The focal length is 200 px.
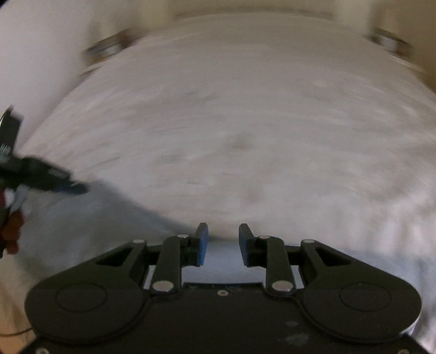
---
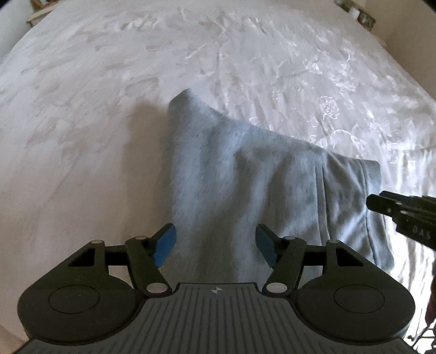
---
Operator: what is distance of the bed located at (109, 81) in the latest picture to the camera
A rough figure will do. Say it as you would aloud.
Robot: Twenty-five centimetres.
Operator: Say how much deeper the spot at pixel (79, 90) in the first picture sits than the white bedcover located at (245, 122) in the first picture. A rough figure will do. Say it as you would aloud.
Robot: Thirty-one centimetres.
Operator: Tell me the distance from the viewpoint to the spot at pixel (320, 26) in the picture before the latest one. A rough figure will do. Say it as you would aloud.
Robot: Eighty-three centimetres.
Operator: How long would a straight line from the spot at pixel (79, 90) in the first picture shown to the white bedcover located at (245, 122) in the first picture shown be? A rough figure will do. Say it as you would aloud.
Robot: Eighty-four centimetres.
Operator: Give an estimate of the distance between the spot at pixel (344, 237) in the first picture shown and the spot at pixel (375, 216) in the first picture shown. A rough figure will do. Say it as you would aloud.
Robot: Seven centimetres.
